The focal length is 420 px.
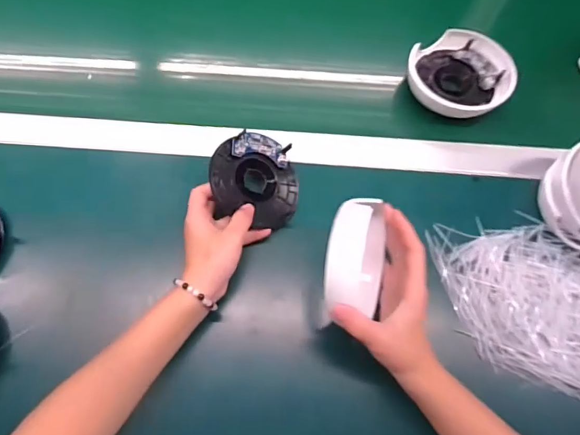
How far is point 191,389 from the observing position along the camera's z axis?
38.7 centimetres

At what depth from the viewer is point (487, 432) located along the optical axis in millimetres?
345

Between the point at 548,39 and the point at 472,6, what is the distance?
19.8cm

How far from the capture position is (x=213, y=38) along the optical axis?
1091 millimetres

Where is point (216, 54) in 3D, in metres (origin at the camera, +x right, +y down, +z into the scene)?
(-0.208, -0.455, 1.116)

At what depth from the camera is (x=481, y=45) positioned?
0.53 m

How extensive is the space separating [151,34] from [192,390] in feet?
3.15

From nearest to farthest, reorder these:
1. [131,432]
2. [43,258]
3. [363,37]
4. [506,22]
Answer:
[131,432], [43,258], [506,22], [363,37]

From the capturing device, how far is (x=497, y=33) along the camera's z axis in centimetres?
82.8

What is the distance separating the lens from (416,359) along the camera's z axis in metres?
0.35

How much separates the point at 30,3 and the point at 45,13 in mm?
39

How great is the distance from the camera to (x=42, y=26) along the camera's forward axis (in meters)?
0.89

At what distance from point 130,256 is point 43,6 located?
708 mm

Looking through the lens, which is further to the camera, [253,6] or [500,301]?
[253,6]

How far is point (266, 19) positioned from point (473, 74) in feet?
2.37

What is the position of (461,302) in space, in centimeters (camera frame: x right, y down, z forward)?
(16.5, 8.1, 43.4)

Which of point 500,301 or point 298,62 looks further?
point 298,62

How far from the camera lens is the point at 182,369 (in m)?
0.39

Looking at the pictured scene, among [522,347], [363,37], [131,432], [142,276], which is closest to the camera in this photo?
[131,432]

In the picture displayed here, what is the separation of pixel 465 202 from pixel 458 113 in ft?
0.35

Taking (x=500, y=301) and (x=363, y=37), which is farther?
(x=363, y=37)

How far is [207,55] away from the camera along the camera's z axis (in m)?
1.11

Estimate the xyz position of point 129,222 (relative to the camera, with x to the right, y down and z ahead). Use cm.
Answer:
(-21.7, 0.6, 54.7)
